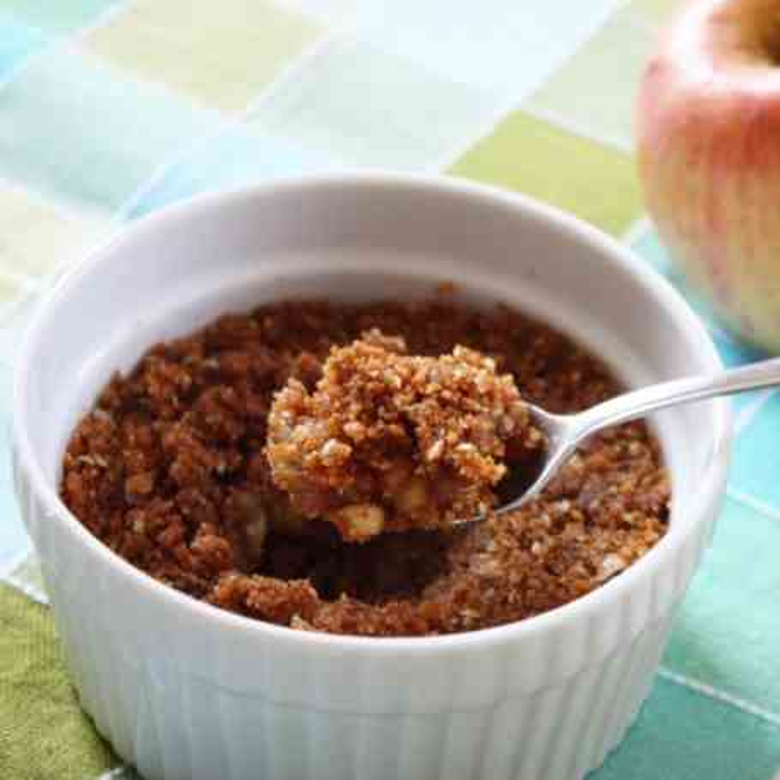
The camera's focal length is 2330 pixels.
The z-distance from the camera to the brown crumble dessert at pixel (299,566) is 312 millimetres.
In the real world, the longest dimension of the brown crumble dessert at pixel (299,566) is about 80 millimetres.
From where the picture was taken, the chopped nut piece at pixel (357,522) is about 300 millimetres away.
